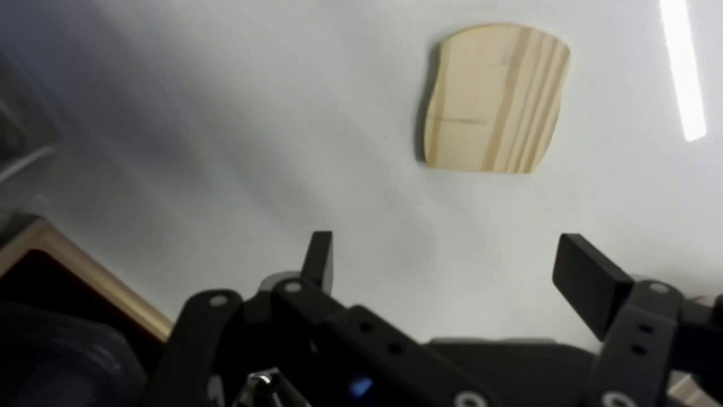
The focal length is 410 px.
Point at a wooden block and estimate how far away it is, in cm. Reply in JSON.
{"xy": [497, 98], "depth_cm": 20.2}
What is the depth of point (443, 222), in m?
0.240
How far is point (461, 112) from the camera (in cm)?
20.5
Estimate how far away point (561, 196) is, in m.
0.234
